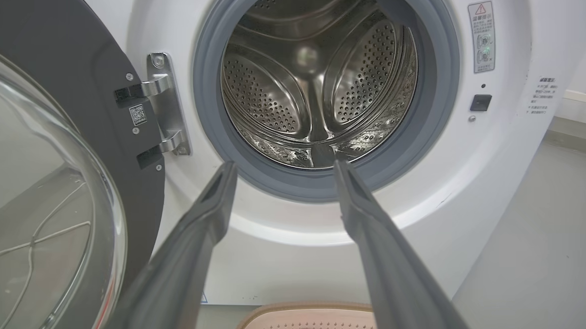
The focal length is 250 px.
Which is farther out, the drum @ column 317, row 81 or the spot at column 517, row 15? The drum @ column 317, row 81
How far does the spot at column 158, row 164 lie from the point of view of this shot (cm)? About 30.8 cm
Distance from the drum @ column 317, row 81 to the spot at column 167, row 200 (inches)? About 19.5 in
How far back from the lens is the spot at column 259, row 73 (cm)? About 67.7 cm
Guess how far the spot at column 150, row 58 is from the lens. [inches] About 11.5 in
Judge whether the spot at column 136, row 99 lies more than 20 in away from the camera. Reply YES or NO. NO
